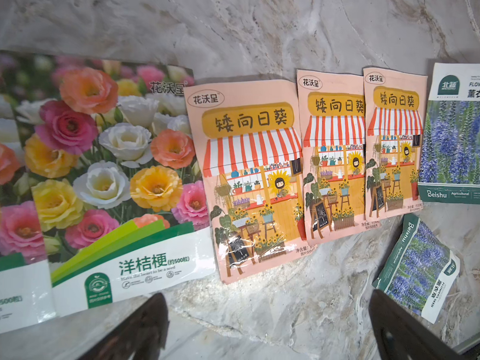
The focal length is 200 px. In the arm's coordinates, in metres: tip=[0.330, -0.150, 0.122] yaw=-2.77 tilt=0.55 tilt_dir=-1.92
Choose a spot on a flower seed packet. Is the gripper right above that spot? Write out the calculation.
Flower seed packet: pixel (245, 129)
Spot straight below the gripper: (227, 237)
Gap right in the image ≈ 0.018 m
Gap up in the image ≈ 0.095 m
Image right, in the arm's axes = (cos(yaw), sin(yaw)) = (cos(-2.77), sin(-2.77)) = (-0.932, -0.363)
Image up, in the arm's axes = (-sin(yaw), cos(yaw)) = (0.363, -0.932)
Move = gap right * image right + gap up * image up = 0.018 * (-0.932, -0.363) + 0.095 * (0.363, -0.932) = (0.018, -0.095) m
Target = tip + move = (0.330, -0.150) + (0.018, -0.095) = (0.348, -0.245) m
Distance to move = sqrt(0.018^2 + (-0.095)^2) = 0.097 m
Lined up (within 0.02 m)? 0.097 >= 0.02, so no
